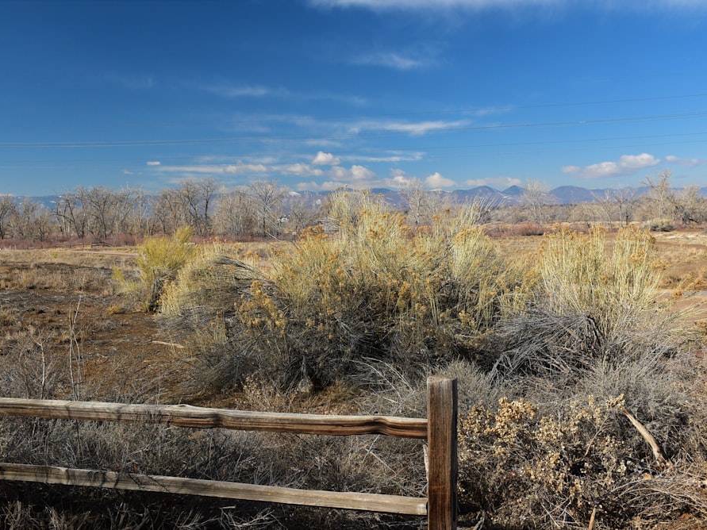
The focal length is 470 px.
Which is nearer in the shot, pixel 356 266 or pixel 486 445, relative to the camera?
pixel 486 445

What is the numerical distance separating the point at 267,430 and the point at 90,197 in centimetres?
7765

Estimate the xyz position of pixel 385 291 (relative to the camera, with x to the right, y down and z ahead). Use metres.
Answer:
(0.39, 0.33, 5.82)

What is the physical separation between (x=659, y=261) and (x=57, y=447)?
652 cm

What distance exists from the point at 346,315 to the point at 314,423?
3.13 m

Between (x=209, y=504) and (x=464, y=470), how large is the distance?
170 centimetres

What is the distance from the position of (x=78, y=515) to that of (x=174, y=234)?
11.0m

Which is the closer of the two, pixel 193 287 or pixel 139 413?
pixel 139 413

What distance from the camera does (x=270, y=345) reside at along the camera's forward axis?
18.5 ft

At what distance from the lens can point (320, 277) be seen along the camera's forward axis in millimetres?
5788

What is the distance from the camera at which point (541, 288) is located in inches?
249

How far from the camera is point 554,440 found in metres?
3.08

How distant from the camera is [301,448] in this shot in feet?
11.7

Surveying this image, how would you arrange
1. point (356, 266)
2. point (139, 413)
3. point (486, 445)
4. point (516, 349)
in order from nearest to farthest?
point (139, 413) → point (486, 445) → point (516, 349) → point (356, 266)

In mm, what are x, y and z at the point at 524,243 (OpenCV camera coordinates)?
(11493, -1404, 31524)

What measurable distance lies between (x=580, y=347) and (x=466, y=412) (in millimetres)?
1969

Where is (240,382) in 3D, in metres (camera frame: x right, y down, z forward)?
(-1.38, 1.42, 5.73)

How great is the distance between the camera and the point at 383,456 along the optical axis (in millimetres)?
3590

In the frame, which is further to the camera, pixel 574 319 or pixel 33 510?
pixel 574 319

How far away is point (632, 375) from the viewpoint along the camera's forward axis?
3.97 meters

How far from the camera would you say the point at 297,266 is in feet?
19.9

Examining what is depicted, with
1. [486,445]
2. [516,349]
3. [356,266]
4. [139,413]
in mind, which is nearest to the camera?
[139,413]

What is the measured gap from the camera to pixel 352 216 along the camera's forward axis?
718 centimetres
